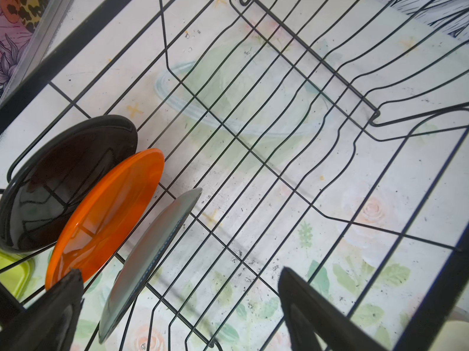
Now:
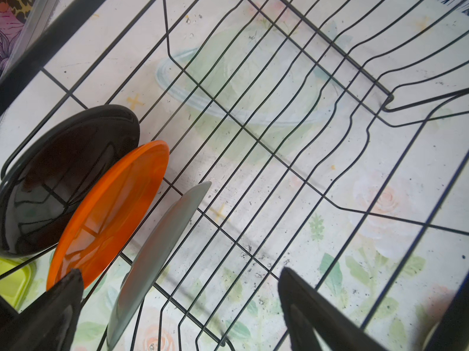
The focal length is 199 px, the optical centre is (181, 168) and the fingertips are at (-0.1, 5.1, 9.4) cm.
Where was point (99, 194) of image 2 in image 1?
[96, 196]
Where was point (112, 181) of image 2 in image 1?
[109, 184]
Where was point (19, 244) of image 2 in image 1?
[21, 241]
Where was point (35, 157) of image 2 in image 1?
[40, 161]
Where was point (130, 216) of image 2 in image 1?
[126, 219]
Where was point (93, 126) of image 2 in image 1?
[94, 133]
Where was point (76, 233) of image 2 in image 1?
[74, 232]
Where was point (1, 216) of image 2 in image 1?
[7, 214]
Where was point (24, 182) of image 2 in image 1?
[29, 183]
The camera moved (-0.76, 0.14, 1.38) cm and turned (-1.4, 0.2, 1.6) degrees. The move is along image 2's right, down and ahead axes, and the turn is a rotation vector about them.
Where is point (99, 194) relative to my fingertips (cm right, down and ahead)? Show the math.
Same point in image 1: (96, 196)
Lens distortion: small
With the camera's turn undone = (96, 196) rotated by (1.4, -0.2, -1.6) degrees = (96, 193)
Shift in x = 96 - 99 = -3 px, too small to triangulate
Estimated depth ≈ 12.4 cm
Right of the camera = (x - centre x) · depth / focal length = (99 - 181) · 12.4 / 199 = -5.1 cm
Down from the camera = (y - centre y) · depth / focal length = (194 - 168) · 12.4 / 199 = 1.6 cm
From the fingertips = (right, down, depth) - fingertips = (-5.1, 1.6, 12.4) - (-0.1, 5.1, 9.4) = (-5.0, -3.5, 3.0) cm
If I closed now, would that point be between the fingertips? no
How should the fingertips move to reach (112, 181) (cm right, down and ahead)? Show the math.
Same point in image 1: (109, 184)
Lens distortion: small
With the camera's turn undone = (109, 184) rotated by (1.4, -0.2, -1.6) degrees = (109, 181)
Shift in x = 109 - 112 = -3 px, too small to triangulate
Estimated depth ≈ 12.8 cm
Right of the camera = (x - centre x) · depth / focal length = (112 - 181) · 12.8 / 199 = -4.4 cm
Down from the camera = (y - centre y) · depth / focal length = (181 - 168) · 12.8 / 199 = 0.8 cm
From the fingertips = (right, down, depth) - fingertips = (-4.4, 0.8, 12.8) - (-0.1, 5.1, 9.4) = (-4.3, -4.3, 3.4) cm
If I closed now, would that point be between the fingertips? no
